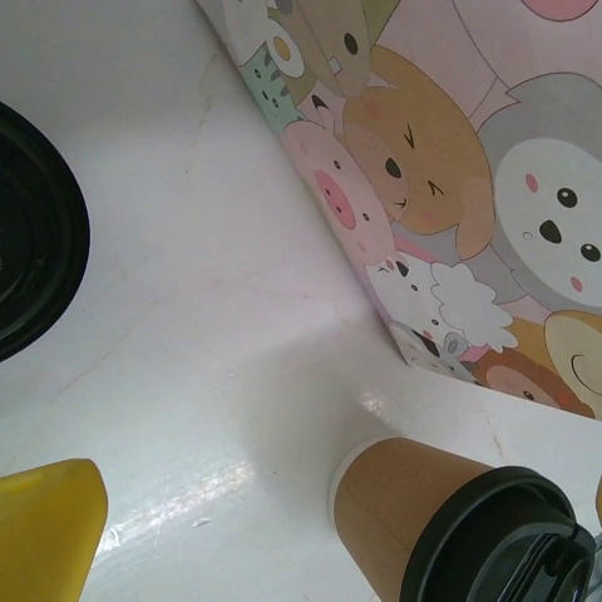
Which vertical edge of the picture, left or right, is furthest from the black lid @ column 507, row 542?
Answer: left
Which side of the frame should the arm head for if it wants to touch the cup: right or left?
Answer: right
To centre the black lid, which direction would be productive to pan, right or left?
Answer: right
